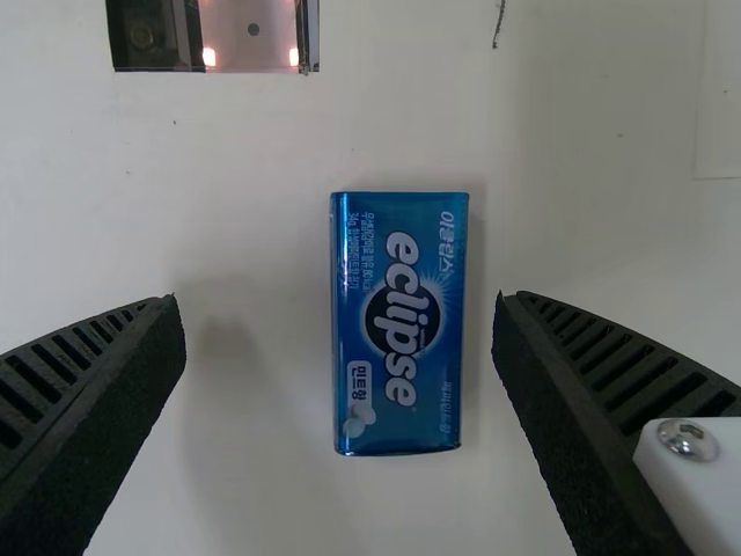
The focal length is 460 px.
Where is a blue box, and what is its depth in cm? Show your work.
Position in the image: (397, 242)
Edges: (399, 192), (399, 453)
Size in pixels = 453 - 192 = 261 px
Real size ≈ 7.6 cm
Distance from the camera = focal length · real size / size in pixels = 460 · 7.6 / 261 = 13.4 cm
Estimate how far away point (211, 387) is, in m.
0.147
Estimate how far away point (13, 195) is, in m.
0.132
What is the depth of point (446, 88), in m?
0.136
